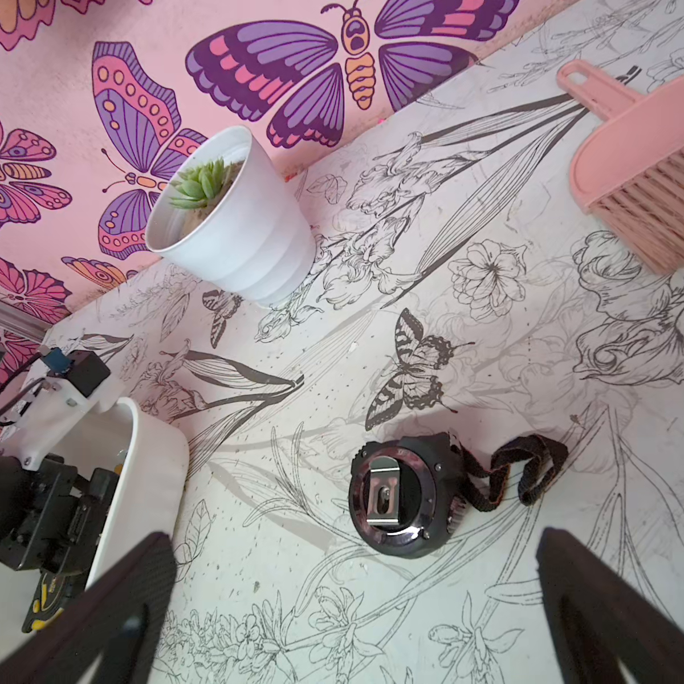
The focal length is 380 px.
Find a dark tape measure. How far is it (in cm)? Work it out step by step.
Position in the image: (412, 488)
Edge pixels: (348, 504), (552, 481)
Size in pixels = sqrt((552 - 348)**2 + (504 - 481)**2) = 205 px
Real size ~ 10.9 cm
Depth = focal length * real size / size in pixels = 380 * 10.9 / 205 = 20.2 cm
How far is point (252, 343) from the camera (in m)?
0.389
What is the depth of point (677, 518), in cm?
17.0
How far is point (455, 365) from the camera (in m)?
0.259
